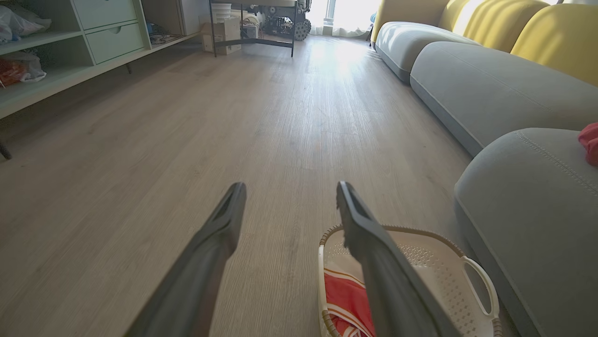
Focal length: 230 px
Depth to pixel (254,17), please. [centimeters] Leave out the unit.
286.1
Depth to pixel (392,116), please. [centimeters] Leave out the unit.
133.1
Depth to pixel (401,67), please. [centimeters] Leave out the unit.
178.4
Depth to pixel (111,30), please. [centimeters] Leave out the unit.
119.7
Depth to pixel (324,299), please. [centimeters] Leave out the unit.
36.5
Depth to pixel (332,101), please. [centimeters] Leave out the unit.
144.6
